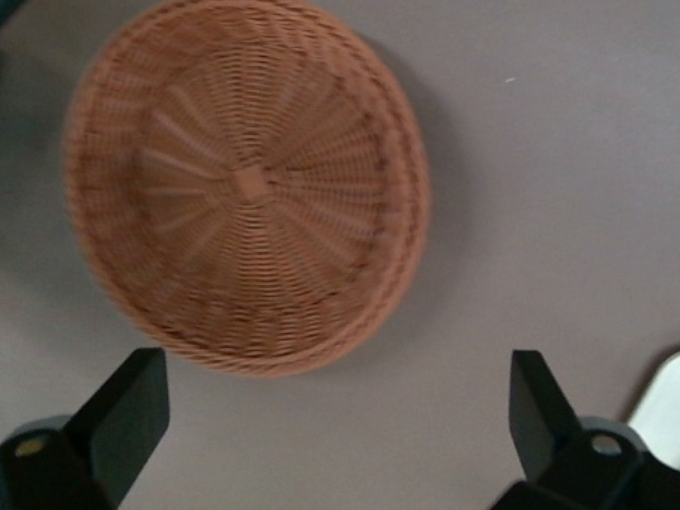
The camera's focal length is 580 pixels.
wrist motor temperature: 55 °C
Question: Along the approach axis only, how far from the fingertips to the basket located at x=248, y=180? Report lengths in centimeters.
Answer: 31.3 centimeters

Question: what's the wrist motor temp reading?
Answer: 55 °C

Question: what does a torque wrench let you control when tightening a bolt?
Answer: The tightening torque applied

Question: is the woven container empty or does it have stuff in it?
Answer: Empty

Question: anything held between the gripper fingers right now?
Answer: No, the fingers are apart with nothing between them.

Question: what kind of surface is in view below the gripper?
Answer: A smooth, plain grey surface.

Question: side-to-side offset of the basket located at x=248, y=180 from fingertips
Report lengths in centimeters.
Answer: 9.8 centimeters left

